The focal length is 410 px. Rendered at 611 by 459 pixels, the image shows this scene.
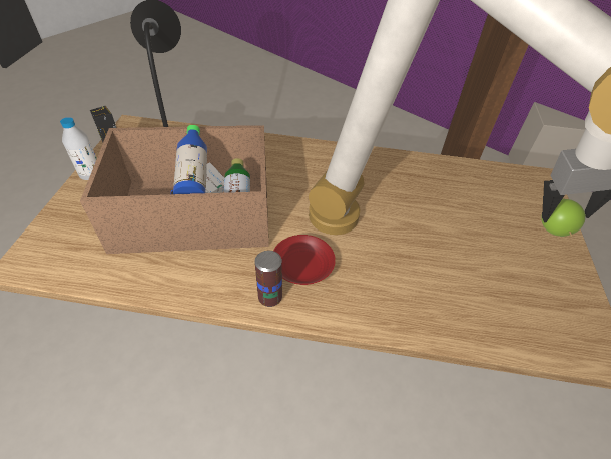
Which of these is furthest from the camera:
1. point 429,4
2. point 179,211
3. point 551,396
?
point 551,396

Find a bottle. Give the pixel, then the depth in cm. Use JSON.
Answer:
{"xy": [78, 148], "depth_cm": 107.6}

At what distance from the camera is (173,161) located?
3.627 feet

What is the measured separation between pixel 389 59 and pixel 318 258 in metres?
0.469

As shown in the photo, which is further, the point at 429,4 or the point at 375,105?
the point at 375,105

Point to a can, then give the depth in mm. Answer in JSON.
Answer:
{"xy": [269, 278], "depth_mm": 815}

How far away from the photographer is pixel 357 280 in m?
0.951

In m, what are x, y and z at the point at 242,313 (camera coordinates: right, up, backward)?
(-0.133, -0.178, -0.883)

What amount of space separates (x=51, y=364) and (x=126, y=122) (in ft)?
3.485

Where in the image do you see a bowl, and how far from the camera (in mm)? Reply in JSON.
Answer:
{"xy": [306, 259], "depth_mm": 982}

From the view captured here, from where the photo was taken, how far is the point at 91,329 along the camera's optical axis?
1807mm

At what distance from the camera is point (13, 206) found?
228.5 cm

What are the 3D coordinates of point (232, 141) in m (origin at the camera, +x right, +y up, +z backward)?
(-0.187, 0.227, -1.075)

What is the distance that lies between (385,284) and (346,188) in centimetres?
23.6

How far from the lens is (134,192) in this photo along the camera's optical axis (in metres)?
1.118

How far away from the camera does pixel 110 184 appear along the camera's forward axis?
99.4cm

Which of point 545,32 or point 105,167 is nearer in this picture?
point 545,32

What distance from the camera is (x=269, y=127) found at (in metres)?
2.874

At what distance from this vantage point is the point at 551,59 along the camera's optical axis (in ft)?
1.843

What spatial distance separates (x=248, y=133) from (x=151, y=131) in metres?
0.238
